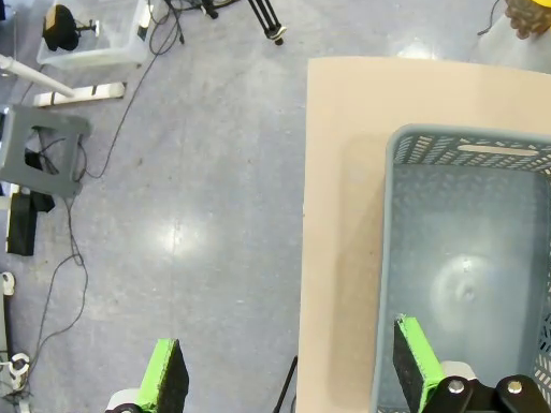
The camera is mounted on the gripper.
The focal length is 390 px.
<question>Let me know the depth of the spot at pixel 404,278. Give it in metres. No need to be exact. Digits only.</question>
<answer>0.39</answer>
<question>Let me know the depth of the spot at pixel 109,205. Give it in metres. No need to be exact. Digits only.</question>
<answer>1.45</answer>
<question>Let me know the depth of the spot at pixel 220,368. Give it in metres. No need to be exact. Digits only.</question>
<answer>1.33</answer>
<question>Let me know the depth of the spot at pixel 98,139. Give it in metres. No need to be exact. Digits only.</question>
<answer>1.48</answer>
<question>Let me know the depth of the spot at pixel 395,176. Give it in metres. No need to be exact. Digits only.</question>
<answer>0.40</answer>
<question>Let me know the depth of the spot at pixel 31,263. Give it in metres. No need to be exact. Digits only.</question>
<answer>1.51</answer>
